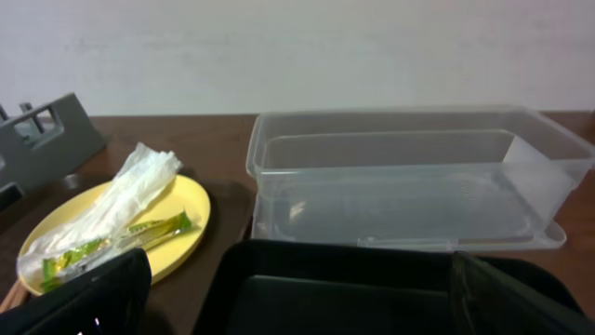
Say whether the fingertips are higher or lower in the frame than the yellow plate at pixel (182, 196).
Lower
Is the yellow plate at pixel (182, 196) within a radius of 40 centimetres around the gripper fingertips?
Yep
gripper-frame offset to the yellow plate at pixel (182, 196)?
14.2 centimetres left, 12.0 centimetres down and 25.4 centimetres forward
